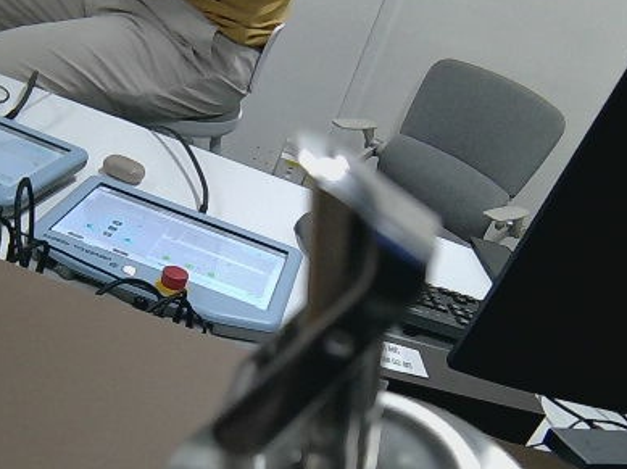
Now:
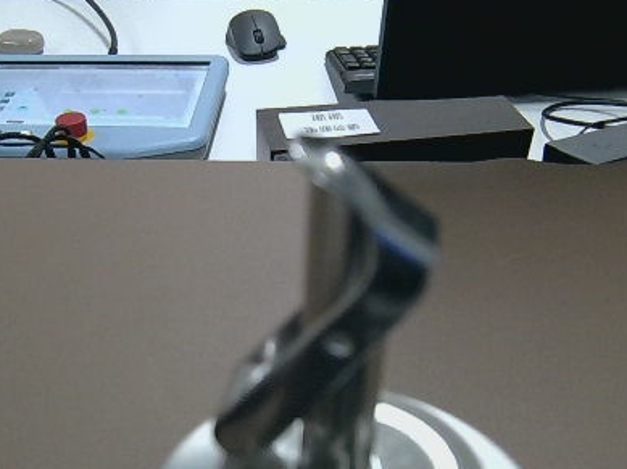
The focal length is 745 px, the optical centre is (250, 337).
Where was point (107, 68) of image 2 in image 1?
[201, 226]
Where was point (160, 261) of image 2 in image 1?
hidden
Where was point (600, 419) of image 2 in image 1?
out of view
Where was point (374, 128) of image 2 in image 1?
[424, 372]
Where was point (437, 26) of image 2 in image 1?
[514, 335]
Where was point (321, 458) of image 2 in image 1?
moved
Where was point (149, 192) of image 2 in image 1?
hidden
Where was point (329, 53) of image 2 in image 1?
hidden
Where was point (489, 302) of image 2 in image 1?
out of view
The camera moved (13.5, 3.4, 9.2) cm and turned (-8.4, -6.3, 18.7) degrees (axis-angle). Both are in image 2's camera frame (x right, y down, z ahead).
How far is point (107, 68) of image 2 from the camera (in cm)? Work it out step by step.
Same point in image 1: (201, 226)
Lens distortion: small
With the camera's turn undone = (201, 226) rotated by (8.4, 6.3, -18.7) degrees = (229, 123)
Parallax in x = 229 - 107 = 122 px
Pixels from centre = 229 - 250 = -21 px
Depth = (focal length × move right - pixels from centre × move ahead) / parallax = (745 × 13.5 - (-21) × 9.2) / 122 = (10057.5 - (-193.2)) / 122 = 10250.7 / 122 = 84.0 cm
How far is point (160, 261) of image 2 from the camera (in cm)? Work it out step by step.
Same point in image 1: hidden, so can't triangulate
Estimated depth ≈ 42.9 cm
